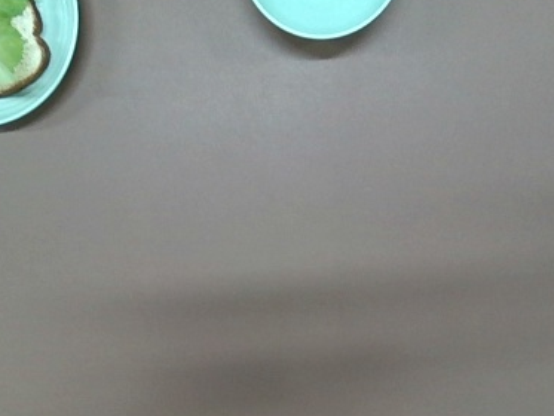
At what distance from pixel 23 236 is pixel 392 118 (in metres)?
0.37

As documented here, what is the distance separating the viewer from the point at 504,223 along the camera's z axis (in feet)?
1.83

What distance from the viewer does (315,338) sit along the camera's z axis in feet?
1.87

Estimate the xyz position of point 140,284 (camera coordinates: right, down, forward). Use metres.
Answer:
(-0.135, 0.076, 0.566)

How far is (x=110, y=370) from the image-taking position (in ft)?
1.88

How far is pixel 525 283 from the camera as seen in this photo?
56.2cm

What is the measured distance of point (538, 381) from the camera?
1.869 feet

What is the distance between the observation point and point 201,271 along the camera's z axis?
564 mm

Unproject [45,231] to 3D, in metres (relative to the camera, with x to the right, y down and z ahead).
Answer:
(-0.226, 0.023, 0.563)

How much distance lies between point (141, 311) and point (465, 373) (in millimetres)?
334

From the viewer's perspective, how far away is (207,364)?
573mm

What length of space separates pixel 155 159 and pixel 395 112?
23.1 centimetres

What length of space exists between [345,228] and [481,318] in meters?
0.17

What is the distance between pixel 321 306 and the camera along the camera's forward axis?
0.57 meters

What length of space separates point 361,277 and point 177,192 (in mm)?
197

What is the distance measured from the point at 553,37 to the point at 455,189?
16.2 centimetres

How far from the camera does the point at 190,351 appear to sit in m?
0.57

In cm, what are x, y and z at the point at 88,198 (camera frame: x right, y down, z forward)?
(-18.2, -0.8, 56.0)
